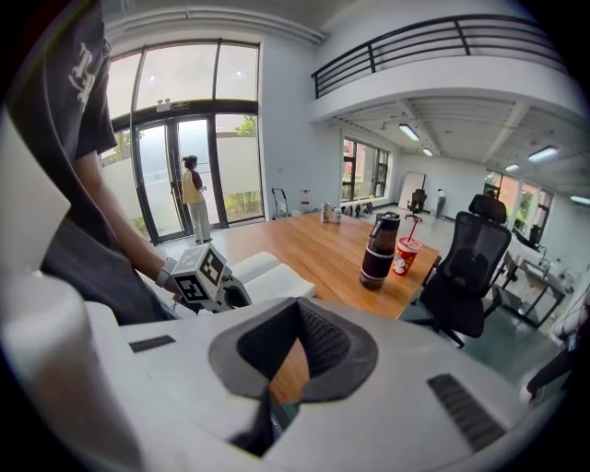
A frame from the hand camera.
Please report the distance between the lens and the spot at 379,191.
575 centimetres
Using depth, how far is the spot at 283,154 from the spot at 284,141?
29 centimetres
How far is the spot at 287,168 from where the picture was taken?
302 centimetres
Say how far the spot at 287,168 is from the spot at 267,115.
122 centimetres
